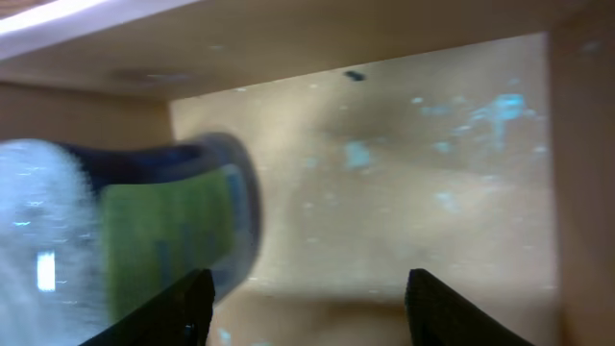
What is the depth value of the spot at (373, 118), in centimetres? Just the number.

14.7

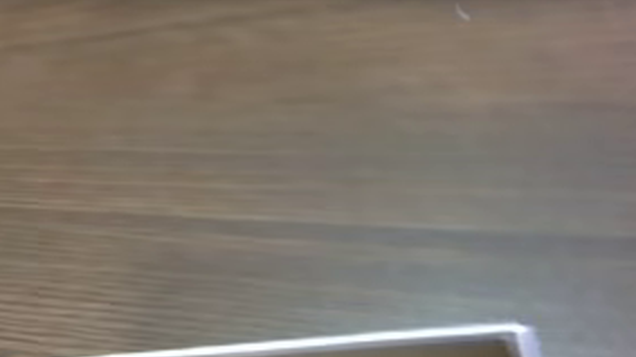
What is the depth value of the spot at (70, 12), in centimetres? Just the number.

49.4

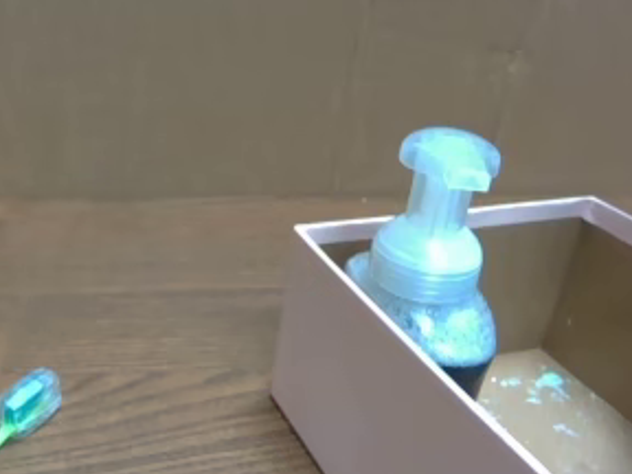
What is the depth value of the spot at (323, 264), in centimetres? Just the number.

31.2

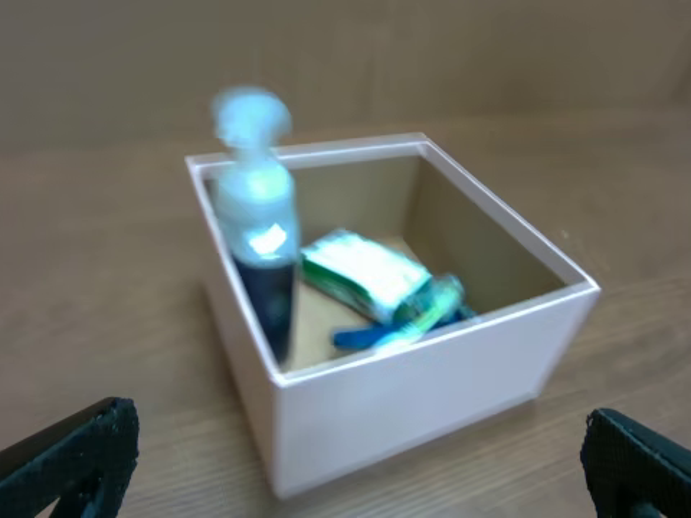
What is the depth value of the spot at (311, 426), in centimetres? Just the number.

20.7

